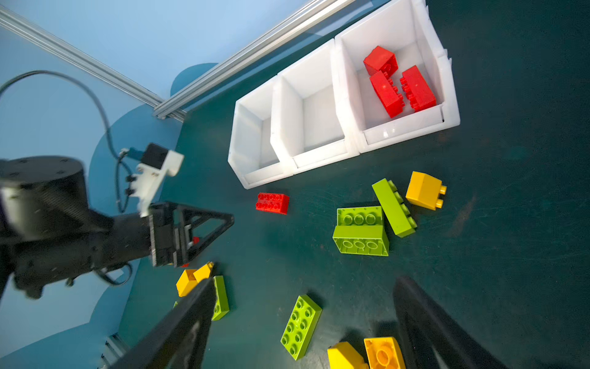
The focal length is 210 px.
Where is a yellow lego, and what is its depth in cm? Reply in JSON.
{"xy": [425, 187], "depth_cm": 24.1}
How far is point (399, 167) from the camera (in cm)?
29.1
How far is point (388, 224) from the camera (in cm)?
27.8
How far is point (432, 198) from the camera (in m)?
0.241
